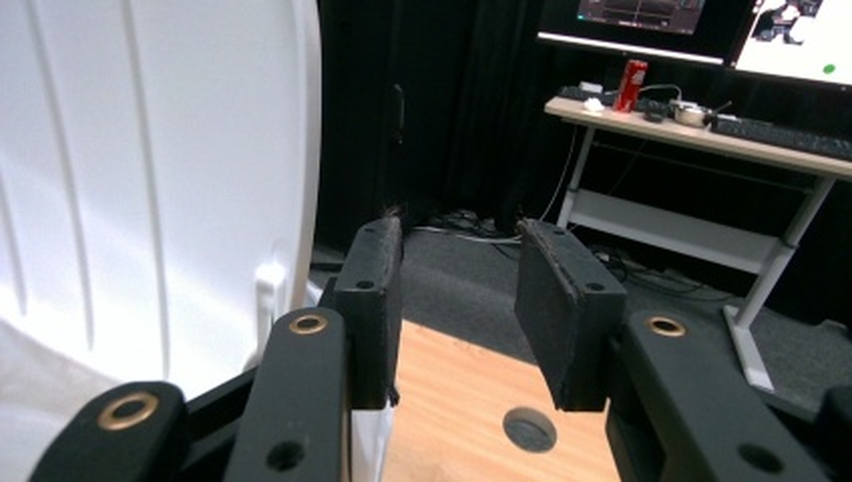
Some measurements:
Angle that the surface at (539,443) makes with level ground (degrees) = 0
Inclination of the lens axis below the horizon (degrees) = 27
